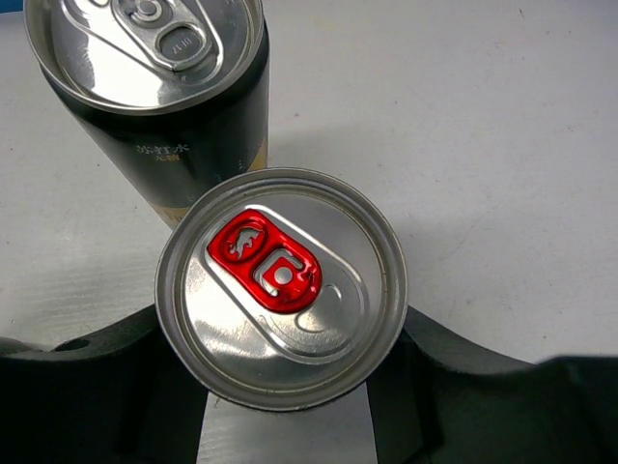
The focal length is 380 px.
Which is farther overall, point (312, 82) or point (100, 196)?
point (312, 82)

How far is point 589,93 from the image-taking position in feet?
0.945

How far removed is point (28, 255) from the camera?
0.211 metres

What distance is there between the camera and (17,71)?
0.261 metres

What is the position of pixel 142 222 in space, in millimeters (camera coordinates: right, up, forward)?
(-98, 7, 223)

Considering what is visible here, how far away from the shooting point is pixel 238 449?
0.591ft

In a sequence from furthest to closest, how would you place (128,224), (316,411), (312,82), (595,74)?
(595,74) > (312,82) > (128,224) > (316,411)

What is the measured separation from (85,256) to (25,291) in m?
0.034

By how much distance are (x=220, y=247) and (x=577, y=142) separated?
28.7 cm

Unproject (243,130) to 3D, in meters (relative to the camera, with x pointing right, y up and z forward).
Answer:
(-0.018, 0.029, 0.105)

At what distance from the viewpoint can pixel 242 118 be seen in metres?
0.100

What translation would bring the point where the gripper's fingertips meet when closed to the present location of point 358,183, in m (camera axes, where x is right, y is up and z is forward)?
(0.039, 0.051, 0.094)

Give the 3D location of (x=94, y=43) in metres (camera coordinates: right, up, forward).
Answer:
(-0.048, 0.043, 0.084)

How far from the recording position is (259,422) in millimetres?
185

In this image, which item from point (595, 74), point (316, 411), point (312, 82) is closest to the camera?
point (316, 411)

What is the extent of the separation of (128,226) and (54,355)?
0.169 meters

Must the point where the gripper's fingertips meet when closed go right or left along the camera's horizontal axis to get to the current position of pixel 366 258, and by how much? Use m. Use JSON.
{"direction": "right", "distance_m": 0.020}

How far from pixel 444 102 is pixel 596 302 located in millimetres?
162

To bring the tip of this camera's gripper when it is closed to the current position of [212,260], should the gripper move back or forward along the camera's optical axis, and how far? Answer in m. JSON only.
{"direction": "back", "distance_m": 0.059}

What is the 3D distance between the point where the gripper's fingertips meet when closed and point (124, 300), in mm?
110

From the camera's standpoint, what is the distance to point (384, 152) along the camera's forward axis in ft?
0.833

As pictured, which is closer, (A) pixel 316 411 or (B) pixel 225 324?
(B) pixel 225 324

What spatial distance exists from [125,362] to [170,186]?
63mm

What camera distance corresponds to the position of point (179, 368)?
94mm

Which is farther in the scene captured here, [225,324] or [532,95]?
[532,95]

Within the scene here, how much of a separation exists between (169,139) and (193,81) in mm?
15

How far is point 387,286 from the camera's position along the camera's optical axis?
8.9 centimetres
